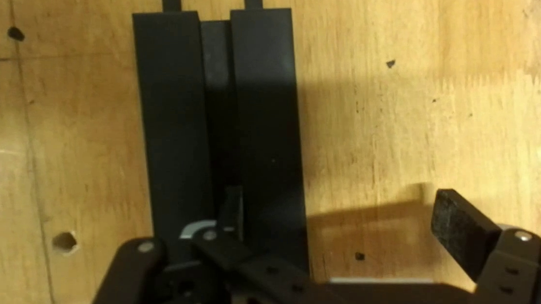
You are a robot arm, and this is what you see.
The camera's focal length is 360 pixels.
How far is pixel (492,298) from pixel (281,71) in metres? 0.108 m.
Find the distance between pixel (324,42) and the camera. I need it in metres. 0.164 m.
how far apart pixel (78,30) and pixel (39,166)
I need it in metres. 0.060 m.
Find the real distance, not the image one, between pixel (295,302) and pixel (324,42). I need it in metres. 0.120 m.
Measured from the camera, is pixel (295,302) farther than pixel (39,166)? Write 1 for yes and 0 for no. 0
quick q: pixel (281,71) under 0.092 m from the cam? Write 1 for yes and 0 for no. 0
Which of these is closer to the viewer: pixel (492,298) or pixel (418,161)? Pixel (492,298).
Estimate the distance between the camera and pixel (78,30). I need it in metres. 0.152 m.
